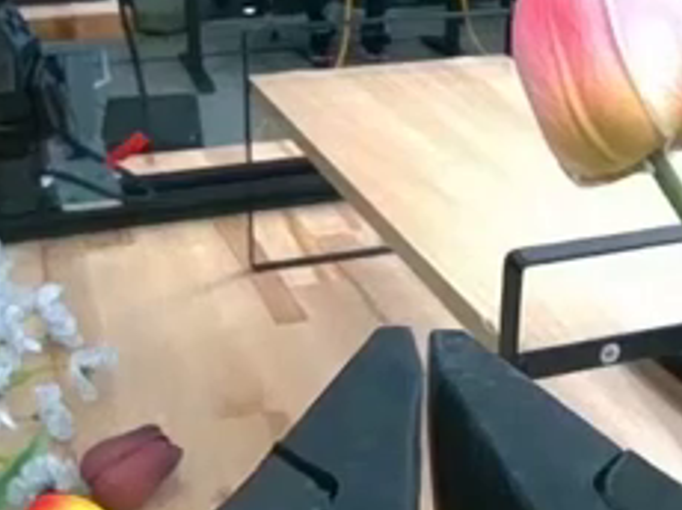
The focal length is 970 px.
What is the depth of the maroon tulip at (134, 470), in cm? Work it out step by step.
Real size ≈ 3.7 cm
Edge pixels: (101, 441), (159, 491)
Size in the image = √((159 − 101)² + (491 − 441)²) = 77 px
Depth = focal length × real size ÷ size in the image = 970 × 3.7 ÷ 77 = 46.6 cm
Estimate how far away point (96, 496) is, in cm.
45.7
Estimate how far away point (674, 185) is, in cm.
19.3
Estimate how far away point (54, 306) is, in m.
0.625
